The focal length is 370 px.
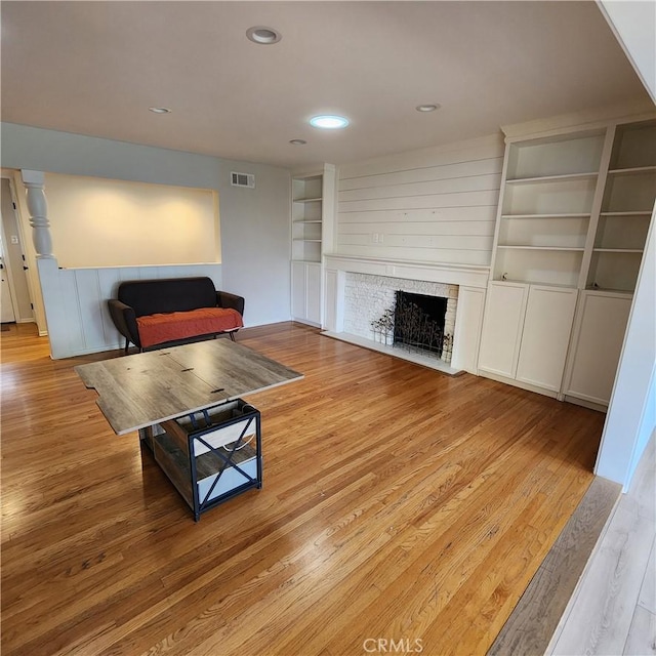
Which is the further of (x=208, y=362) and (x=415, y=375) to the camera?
(x=415, y=375)

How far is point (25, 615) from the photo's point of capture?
1419 mm

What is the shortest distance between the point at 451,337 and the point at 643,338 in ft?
7.34

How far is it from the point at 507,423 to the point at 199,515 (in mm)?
2366

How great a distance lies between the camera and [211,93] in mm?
2686

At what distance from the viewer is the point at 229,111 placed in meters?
3.06

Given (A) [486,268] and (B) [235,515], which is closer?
(B) [235,515]

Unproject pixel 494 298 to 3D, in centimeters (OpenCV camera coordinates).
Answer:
(167, -29, 367)

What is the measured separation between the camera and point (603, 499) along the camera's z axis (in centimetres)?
212

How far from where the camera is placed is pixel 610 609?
1.51 m

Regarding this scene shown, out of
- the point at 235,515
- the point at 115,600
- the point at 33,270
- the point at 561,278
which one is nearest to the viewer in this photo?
the point at 115,600

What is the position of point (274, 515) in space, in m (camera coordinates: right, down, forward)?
(-0.29, 0.99, 1.94)

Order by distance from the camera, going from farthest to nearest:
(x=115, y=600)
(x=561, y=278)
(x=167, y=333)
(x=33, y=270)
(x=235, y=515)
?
(x=33, y=270) > (x=167, y=333) > (x=561, y=278) > (x=235, y=515) > (x=115, y=600)

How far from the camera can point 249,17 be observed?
69.2 inches

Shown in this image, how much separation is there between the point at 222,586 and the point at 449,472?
57.0 inches

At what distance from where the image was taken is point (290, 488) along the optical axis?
215cm

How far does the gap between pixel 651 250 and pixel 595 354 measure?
1.38 metres

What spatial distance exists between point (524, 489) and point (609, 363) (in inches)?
62.2

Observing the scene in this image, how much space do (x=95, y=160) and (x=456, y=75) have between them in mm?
3872

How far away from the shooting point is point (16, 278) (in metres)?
5.68

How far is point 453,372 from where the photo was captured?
3.99 metres

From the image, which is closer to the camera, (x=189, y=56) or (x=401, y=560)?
(x=401, y=560)

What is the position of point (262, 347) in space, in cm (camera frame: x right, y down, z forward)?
(-85, 26, 478)
